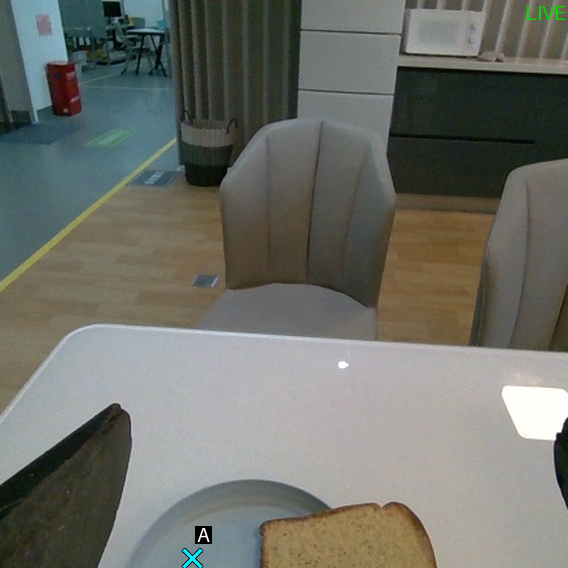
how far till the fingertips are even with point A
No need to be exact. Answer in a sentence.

Depth-wise, along the approach, point A lies in front of the fingers by 0.21m.

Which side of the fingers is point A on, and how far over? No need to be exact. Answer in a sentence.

For the fingers to line up with point A, the hand should shift 0.10m left.

